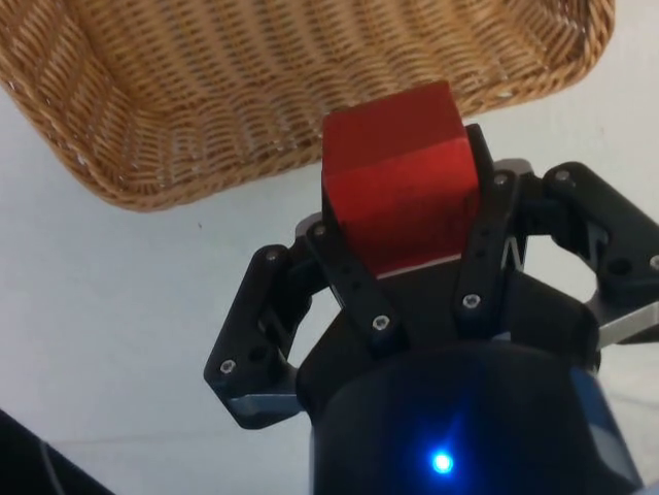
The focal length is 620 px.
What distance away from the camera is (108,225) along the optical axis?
18.27 inches

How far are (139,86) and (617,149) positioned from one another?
335 millimetres

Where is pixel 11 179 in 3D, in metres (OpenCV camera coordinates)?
(-0.216, -0.053, 0.427)

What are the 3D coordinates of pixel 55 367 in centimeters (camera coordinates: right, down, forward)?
(-25.6, 10.1, 58.5)

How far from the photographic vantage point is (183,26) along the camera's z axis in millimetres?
348

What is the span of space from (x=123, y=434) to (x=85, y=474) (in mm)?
104

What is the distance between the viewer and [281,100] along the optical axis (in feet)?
1.213

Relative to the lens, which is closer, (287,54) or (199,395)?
(287,54)

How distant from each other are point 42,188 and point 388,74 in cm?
25.0

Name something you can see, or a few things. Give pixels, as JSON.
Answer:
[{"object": "cube", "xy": [400, 177]}]

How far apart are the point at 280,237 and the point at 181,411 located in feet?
0.901

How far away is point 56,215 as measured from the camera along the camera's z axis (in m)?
0.453

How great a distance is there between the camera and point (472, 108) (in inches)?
13.49

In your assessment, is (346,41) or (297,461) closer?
(346,41)

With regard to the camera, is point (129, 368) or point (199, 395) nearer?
point (129, 368)

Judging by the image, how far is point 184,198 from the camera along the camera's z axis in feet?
1.204

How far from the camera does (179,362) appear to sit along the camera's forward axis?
1.963ft

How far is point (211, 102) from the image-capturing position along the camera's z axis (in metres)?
0.380
